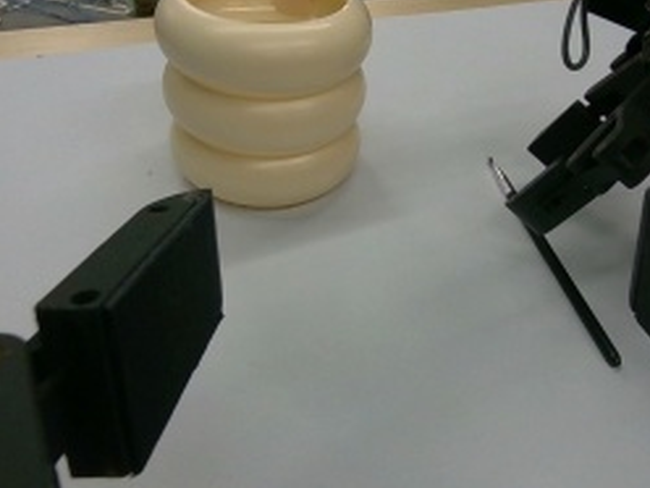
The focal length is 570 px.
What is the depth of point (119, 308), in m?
0.067
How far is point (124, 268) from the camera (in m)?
0.073
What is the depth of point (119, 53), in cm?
41.9
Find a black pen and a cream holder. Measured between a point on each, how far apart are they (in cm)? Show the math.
Black pen: pixel (601, 342), depth: about 25.0 cm
Cream holder: pixel (268, 27), depth: about 24.3 cm
Difference across the image: about 19.9 cm
Depth difference = 25.0 - 24.3 = 0.7 cm
Distance = sqrt(difference across the image^2 + depth difference^2) = sqrt(19.9^2 + 0.7^2) = 19.9 cm
